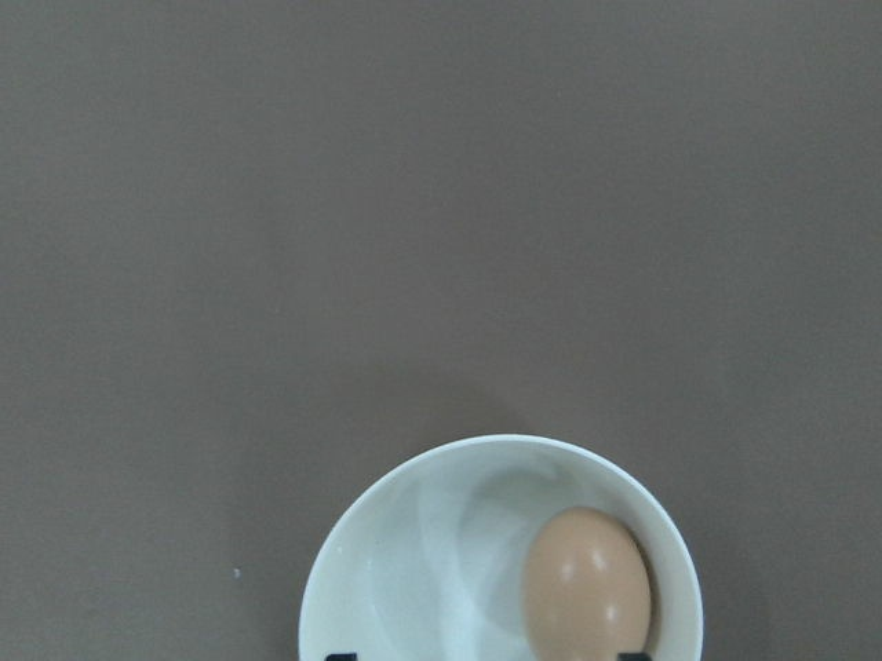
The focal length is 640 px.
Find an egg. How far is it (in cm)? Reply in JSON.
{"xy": [586, 598], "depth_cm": 19.6}
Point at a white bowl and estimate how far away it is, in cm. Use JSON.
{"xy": [415, 577], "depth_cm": 22.7}
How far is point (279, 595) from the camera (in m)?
0.23
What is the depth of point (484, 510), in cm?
22.9
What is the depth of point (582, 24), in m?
0.23
